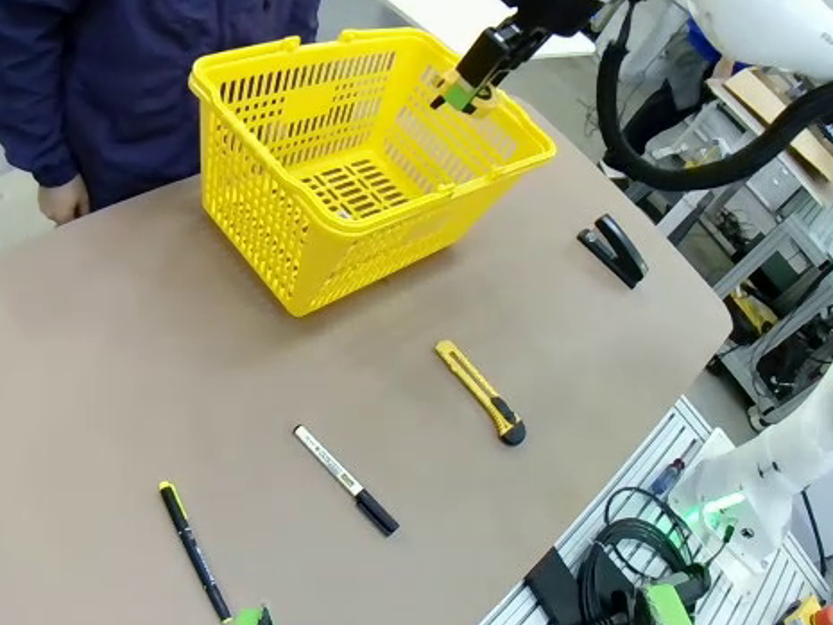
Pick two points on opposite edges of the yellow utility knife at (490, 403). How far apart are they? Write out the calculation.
True span ≈ 14.5 cm
Opposite edges: (445, 340), (520, 443)
Span in pixels = √((520 − 445)² + (443 − 340)²) = 127 px
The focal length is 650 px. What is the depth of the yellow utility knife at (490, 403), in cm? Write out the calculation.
Depth = focal length × true span / span in pixels = 650 × 14.5 / 127 = 74.2 cm
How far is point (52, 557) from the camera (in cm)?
47.5
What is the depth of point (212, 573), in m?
0.526
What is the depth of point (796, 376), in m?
2.303
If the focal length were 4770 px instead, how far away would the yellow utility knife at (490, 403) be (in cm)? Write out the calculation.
Depth = focal length × true span / span in pixels = 4770 × 14.5 / 127 = 544.6 cm
